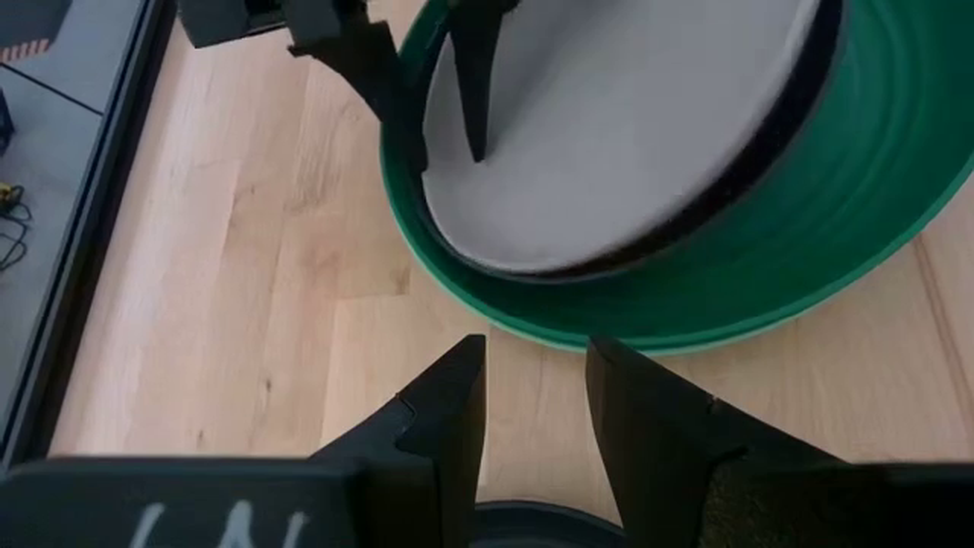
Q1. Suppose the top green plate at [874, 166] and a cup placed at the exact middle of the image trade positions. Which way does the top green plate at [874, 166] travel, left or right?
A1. left

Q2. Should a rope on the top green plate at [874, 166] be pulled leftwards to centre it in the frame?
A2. yes

